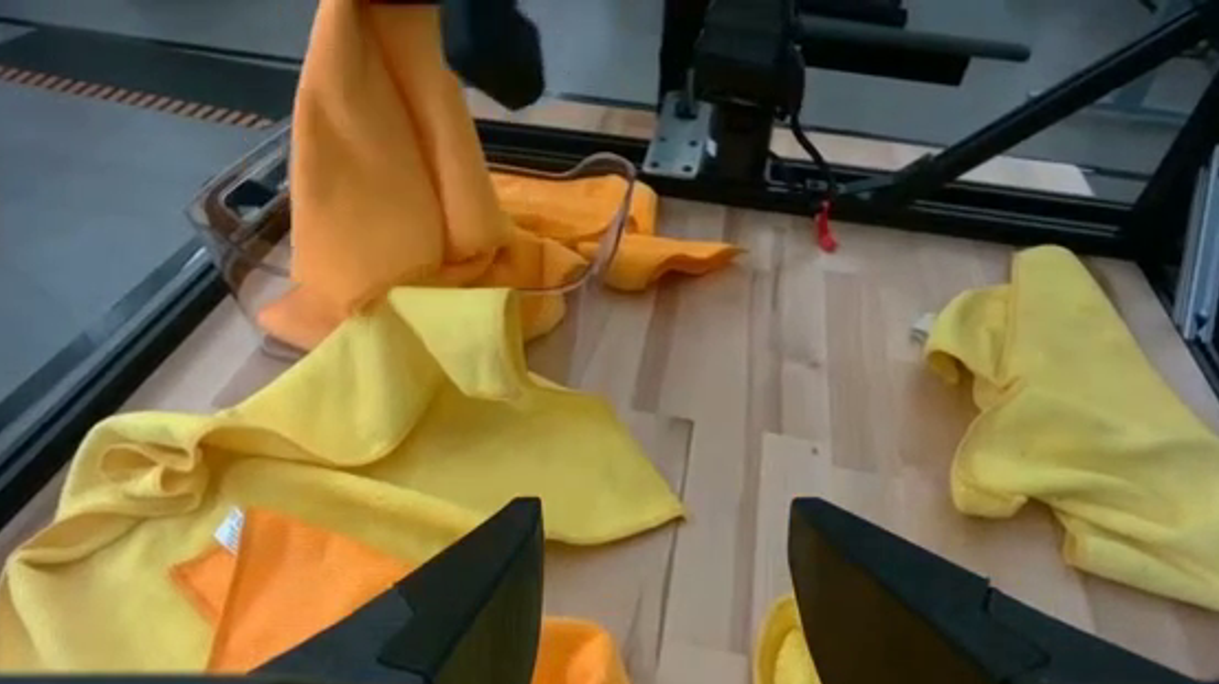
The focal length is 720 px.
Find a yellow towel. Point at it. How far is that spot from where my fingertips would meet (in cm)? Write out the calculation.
Where the fingertips would meet: pixel (670, 527), depth: about 11.0 cm
Yellow towel: pixel (1085, 440), depth: about 41.2 cm
Ahead = object depth - fingertip depth = 41.2 - 11.0 = 30.2 cm
Right of the fingertips: about 27.1 cm
Down from the fingertips: about 0.3 cm
Distance = sqrt(ahead^2 + right^2 + down^2) = sqrt(30.2^2 + 27.1^2 + 0.3^2) = 40.6 cm
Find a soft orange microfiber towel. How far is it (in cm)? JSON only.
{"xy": [273, 590], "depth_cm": 34.7}
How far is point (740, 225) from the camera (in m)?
0.630
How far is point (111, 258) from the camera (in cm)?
202.3
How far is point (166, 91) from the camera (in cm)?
281.5
